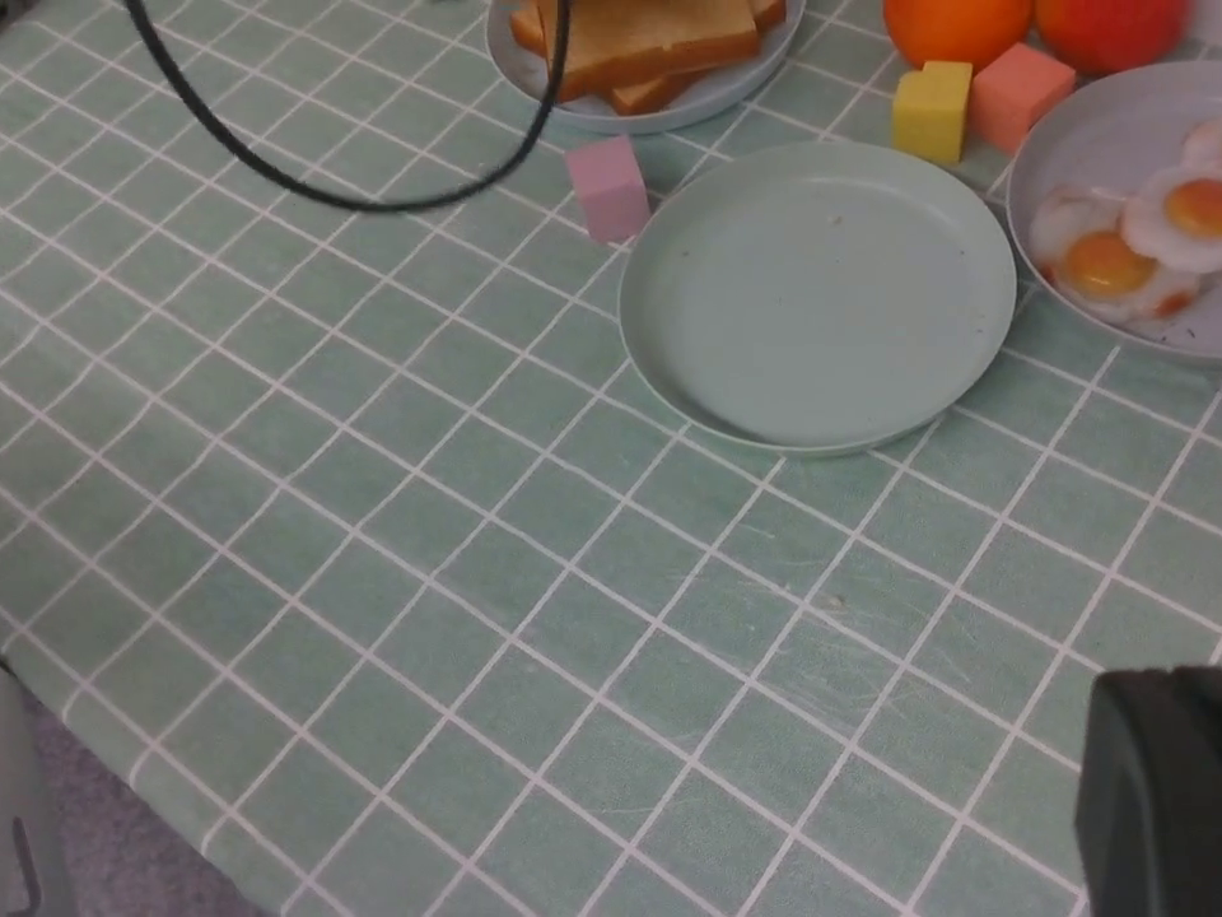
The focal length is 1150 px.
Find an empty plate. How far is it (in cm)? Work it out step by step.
Location: (816, 293)
Edge pixels: (626, 260), (1008, 328)
Apparent span = sqrt((1008 - 626)^2 + (328 - 260)^2) = 388 px
Real span: about 18.7 cm
Distance = focal length * real span / apparent span = 1150 * 18.7 / 388 = 55.4 cm
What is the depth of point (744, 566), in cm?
49.3
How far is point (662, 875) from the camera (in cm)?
43.1
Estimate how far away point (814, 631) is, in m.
0.474
